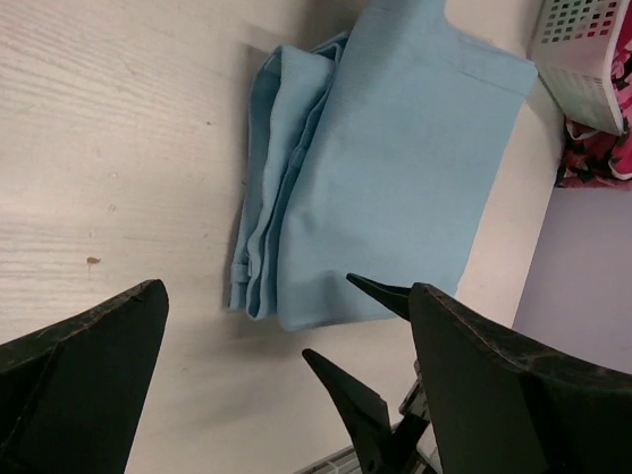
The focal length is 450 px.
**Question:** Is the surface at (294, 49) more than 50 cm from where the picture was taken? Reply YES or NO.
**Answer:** NO

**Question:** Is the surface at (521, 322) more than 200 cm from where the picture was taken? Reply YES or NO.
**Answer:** NO

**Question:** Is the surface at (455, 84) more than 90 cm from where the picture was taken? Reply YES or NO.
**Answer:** NO

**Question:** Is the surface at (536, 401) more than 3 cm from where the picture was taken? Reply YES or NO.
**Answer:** YES

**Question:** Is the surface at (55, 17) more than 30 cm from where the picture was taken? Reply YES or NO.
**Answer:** NO

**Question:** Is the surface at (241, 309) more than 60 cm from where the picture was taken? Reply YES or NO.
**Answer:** NO

